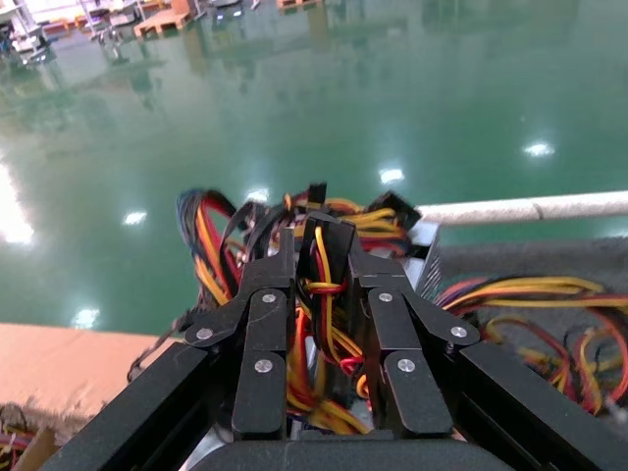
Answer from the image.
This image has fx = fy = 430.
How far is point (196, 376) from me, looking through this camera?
Close to 8.9 centimetres.
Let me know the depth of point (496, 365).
Its depth is about 9.1 centimetres.
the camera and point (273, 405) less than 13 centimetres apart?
yes
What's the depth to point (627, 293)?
Depth: 48.0 centimetres.
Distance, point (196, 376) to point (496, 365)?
Approximately 6.3 centimetres.
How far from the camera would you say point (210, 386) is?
Looks like 9.4 centimetres.
